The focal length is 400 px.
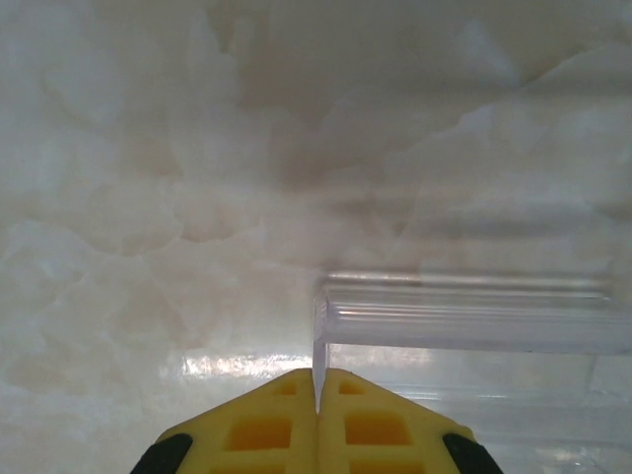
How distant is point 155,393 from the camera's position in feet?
0.535

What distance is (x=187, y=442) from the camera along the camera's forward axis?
6.1 cm

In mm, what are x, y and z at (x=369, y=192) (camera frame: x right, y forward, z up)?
(18, 135, 15)

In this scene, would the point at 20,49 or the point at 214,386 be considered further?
the point at 214,386

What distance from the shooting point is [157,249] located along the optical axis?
14.5 cm

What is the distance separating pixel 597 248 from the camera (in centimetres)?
13.8

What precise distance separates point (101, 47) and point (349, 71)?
79 mm

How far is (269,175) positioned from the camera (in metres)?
0.135

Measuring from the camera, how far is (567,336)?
0.148 meters

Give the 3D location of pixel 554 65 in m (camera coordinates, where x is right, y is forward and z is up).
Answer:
(0.073, 0.122, 0.053)

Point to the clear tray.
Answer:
(469, 316)

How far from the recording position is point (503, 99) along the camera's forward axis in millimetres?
125

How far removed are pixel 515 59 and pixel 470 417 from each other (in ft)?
0.440

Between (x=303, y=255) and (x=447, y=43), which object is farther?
(x=303, y=255)

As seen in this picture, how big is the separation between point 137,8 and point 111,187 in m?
0.058

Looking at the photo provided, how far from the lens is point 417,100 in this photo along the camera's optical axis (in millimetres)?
126

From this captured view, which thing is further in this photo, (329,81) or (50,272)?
(50,272)

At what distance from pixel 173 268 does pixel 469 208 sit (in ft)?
0.351
